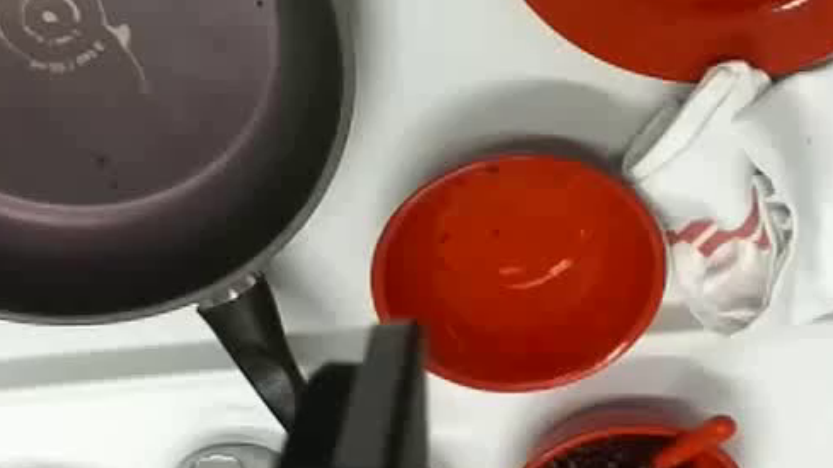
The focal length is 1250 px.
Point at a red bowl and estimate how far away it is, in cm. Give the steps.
Pixel: (522, 244)
Endpoints: (372, 272), (665, 272)
Apparent size = 665 - 372 = 293 px
True size ≈ 16.2 cm
Distance = focal length * true size / apparent size = 1250 * 16.2 / 293 = 69.1 cm
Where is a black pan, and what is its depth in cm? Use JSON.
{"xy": [16, 53], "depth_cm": 65.0}
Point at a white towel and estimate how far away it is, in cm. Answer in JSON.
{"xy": [794, 172], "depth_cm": 67.4}
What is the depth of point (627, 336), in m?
0.713
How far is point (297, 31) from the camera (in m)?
0.641
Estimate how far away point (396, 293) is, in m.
0.706
